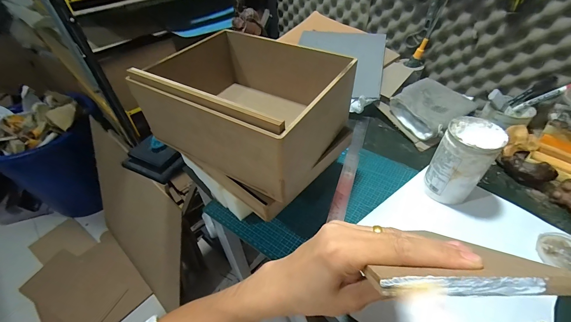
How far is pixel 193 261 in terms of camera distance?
111.3cm

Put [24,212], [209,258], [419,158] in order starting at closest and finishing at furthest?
[419,158] → [209,258] → [24,212]

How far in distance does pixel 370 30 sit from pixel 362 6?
66 millimetres

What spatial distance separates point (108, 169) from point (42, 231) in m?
0.84

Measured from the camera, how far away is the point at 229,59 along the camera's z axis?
20.00 inches

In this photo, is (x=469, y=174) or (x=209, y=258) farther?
(x=209, y=258)

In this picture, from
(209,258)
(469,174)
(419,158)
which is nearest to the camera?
(469,174)

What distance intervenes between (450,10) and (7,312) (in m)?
1.96

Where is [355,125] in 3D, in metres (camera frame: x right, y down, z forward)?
(0.162, -0.083, 0.616)

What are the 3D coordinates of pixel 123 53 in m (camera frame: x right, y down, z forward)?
(-0.434, -0.286, 0.709)

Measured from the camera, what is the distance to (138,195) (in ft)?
3.39

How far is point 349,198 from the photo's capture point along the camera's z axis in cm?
47.0

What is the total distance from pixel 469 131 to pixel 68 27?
30.97 inches

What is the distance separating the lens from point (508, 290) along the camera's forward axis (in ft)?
0.48

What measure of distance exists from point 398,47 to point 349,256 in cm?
69.3

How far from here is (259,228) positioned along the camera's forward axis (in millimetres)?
432

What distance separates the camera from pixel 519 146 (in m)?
0.51

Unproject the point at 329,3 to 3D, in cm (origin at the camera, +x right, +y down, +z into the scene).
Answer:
(13.1, -46.5, 78.2)

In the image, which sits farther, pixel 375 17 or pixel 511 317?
pixel 375 17

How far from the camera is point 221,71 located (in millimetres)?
509

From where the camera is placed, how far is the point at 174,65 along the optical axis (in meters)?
0.42

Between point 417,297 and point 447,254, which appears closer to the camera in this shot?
point 417,297

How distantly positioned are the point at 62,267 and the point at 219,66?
1356 mm
